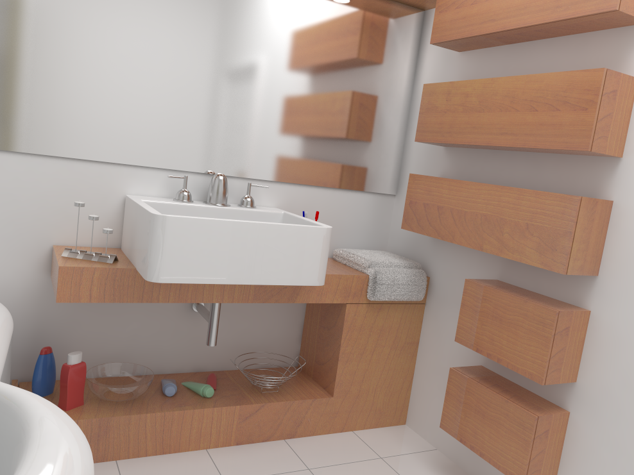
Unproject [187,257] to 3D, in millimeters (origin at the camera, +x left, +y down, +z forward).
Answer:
(419, 64, 1835)

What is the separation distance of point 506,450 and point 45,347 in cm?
167

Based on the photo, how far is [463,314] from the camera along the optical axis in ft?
6.98

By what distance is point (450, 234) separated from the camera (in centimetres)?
222

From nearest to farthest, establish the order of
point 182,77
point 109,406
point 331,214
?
point 109,406 → point 182,77 → point 331,214

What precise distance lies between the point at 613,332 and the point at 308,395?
1.22 meters

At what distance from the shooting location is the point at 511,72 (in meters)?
2.20

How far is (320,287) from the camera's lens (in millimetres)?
2305

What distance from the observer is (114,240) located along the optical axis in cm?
225

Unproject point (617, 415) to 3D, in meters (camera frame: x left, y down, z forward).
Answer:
(-0.92, 0.55, 1.74)

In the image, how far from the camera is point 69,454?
2.96 ft

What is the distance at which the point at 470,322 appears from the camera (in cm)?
210

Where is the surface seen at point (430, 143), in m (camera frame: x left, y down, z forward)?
(-0.48, -0.40, 2.41)

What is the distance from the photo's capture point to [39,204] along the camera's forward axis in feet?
6.91

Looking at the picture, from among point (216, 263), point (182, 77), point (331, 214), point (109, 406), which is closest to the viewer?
point (216, 263)

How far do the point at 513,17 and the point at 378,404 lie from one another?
1.67 metres

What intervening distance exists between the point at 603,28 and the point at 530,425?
131cm

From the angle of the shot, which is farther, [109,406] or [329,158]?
[329,158]

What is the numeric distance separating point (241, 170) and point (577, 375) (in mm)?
1503

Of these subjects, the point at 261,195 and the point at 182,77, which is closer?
the point at 182,77

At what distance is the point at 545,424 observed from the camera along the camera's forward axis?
1843 mm

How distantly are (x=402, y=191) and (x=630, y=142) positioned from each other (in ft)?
3.81

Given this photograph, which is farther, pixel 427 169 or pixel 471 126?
pixel 427 169
